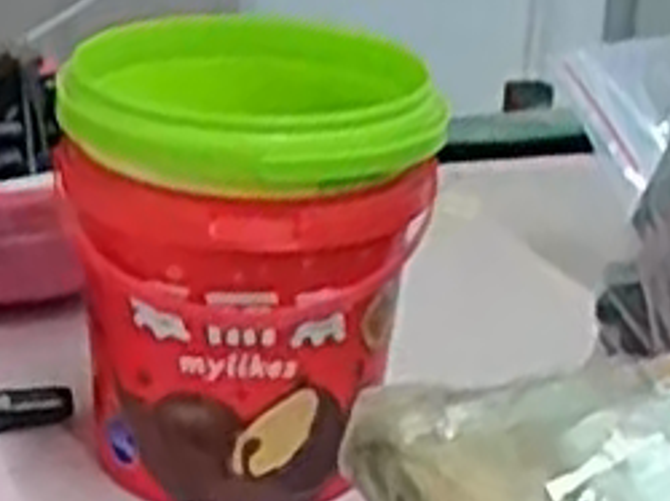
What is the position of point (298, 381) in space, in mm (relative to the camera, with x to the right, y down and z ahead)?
(-12, 45, 553)

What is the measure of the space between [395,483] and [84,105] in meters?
0.227

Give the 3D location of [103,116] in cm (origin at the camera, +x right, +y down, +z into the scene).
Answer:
(-7.7, -4.5, 53.2)

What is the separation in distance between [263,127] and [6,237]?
0.648 ft

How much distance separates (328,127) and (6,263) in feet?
0.708

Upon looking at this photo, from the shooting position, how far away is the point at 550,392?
37.7 centimetres

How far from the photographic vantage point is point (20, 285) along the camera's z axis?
693 millimetres

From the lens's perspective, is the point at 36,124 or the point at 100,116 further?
the point at 36,124

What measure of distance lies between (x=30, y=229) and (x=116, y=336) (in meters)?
0.133

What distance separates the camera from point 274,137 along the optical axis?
50.9 cm

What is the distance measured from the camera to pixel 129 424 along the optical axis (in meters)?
0.578

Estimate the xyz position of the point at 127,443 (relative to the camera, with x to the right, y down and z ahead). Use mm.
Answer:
(-75, 70, 578)

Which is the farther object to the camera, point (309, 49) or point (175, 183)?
point (309, 49)

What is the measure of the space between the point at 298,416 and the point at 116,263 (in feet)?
0.277

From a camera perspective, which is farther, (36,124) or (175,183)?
(36,124)

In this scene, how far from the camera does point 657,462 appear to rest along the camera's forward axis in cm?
32.5

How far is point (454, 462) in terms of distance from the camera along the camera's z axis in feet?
1.144

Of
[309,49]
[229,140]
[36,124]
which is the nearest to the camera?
[229,140]

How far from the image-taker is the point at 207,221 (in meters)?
0.514

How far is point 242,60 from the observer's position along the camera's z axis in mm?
601

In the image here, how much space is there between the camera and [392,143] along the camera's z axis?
0.529 meters

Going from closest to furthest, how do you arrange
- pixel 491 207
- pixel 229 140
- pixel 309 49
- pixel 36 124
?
pixel 229 140 < pixel 309 49 < pixel 36 124 < pixel 491 207

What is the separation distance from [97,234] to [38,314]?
0.189 meters
